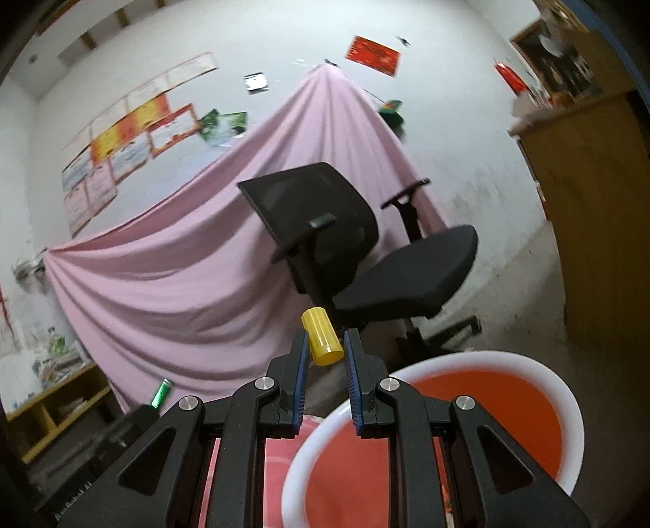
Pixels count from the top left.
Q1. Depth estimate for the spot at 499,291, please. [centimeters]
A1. 109.8 centimeters.

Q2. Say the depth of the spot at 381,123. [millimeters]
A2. 1016 millimeters.

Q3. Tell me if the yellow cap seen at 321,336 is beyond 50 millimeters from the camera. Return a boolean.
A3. True

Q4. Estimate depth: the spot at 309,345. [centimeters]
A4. 11.2 centimeters.

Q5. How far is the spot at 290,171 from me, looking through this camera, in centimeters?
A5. 92.0 centimeters.

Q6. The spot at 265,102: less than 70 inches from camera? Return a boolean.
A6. True

